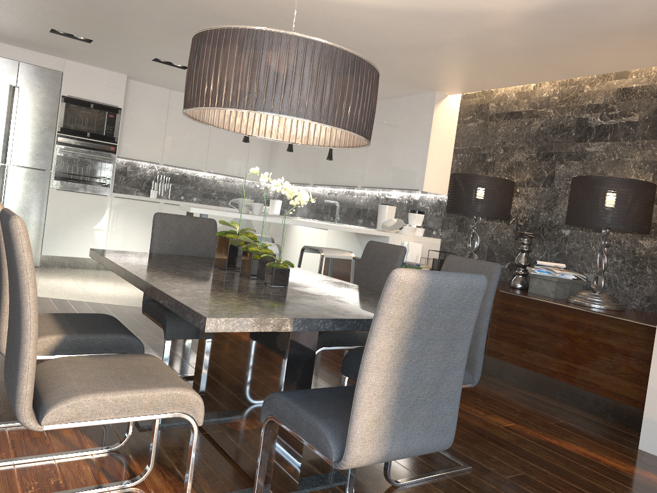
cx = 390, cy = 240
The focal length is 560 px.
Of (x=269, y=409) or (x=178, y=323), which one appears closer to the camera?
(x=269, y=409)

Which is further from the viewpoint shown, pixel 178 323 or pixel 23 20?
pixel 23 20

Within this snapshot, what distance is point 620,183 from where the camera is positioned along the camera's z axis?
3910 millimetres

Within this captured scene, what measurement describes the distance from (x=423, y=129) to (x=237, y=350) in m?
3.98

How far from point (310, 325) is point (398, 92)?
4766mm

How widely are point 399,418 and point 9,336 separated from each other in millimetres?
1146

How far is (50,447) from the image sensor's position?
2273 mm

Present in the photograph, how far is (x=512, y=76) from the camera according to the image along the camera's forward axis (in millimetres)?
4902

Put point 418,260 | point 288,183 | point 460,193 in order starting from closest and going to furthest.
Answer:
1. point 288,183
2. point 460,193
3. point 418,260

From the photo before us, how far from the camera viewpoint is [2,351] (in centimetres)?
204

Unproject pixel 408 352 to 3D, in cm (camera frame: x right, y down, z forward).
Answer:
(5, 30, 155)

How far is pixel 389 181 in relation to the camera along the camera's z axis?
20.6ft

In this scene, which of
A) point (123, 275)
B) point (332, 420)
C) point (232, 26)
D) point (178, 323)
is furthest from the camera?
point (178, 323)

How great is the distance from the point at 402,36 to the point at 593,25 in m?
1.39

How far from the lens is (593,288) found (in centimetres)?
423

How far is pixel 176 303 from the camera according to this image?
170 centimetres

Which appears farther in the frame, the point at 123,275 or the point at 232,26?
the point at 123,275

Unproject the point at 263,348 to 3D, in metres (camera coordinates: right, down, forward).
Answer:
(-0.50, 0.42, 2.23)

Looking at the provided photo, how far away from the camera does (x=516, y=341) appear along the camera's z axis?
429 centimetres

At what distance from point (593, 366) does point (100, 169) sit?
245 inches

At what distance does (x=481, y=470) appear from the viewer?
2.62 meters

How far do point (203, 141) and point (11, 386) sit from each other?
695 cm

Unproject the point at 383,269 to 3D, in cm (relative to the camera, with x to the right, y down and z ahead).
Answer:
(-4, 17, 322)
